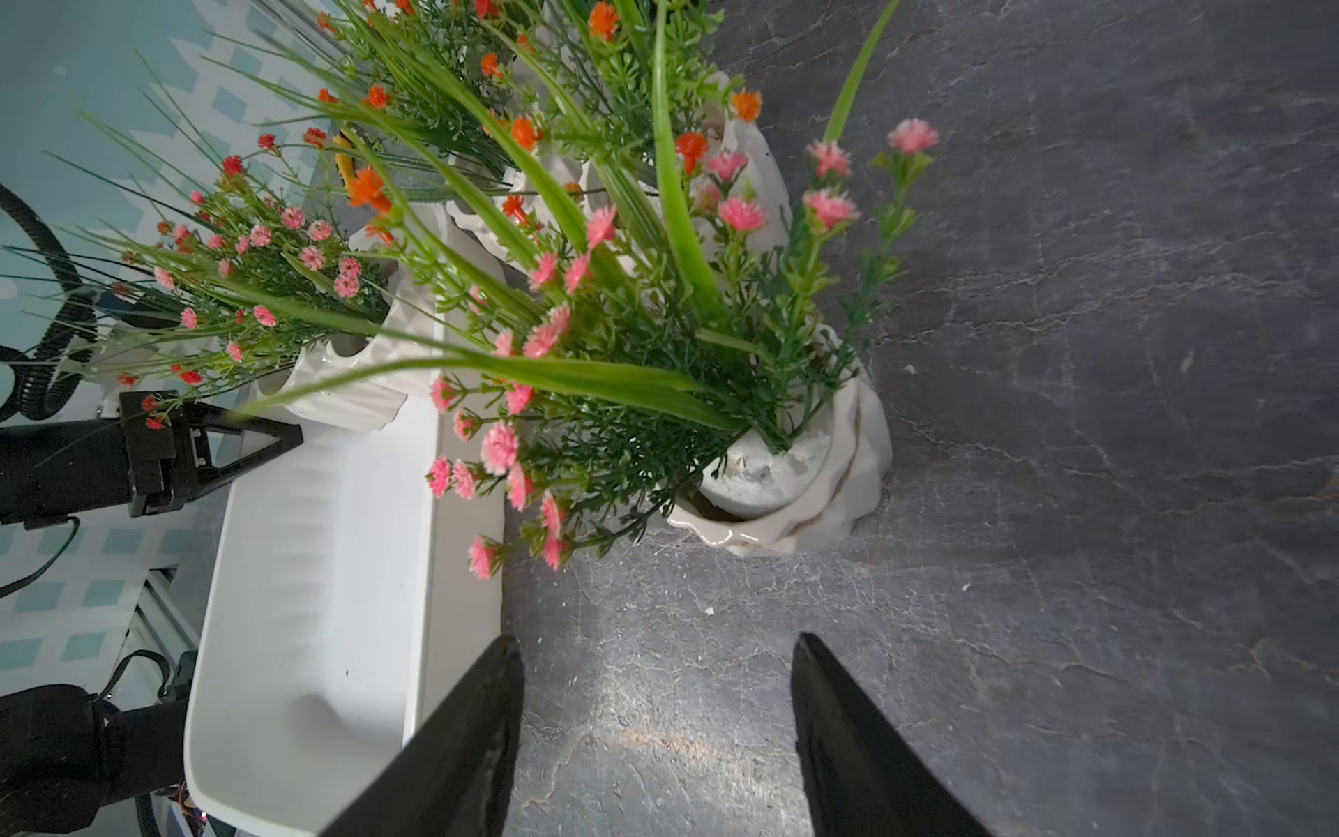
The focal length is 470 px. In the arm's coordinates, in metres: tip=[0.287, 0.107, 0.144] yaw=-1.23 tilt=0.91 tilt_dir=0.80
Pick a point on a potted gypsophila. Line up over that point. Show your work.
Potted gypsophila: pixel (644, 381)
Going straight down, the gripper lands at: (811, 622)
Offset right in the picture ~ 0.003 m
Offset up in the picture ~ 0.053 m
Picture right, in the arm's axes = (cos(yaw), sin(yaw)) = (cos(-1.23), sin(-1.23)) = (0.334, -0.942)
Picture up, in the arm's axes = (-sin(yaw), cos(yaw)) = (0.942, 0.334)
Move = offset right * picture right + offset up * picture up = 0.003 * (0.334, -0.942) + 0.053 * (0.942, 0.334) = (0.051, 0.015) m
Goal = tip + move = (0.287, 0.107) + (0.051, 0.015) = (0.338, 0.122) m
Length of the move = sqrt(0.051**2 + 0.015**2) = 0.053 m
Lined up already (within 0.02 m)? 0.053 >= 0.02, so no
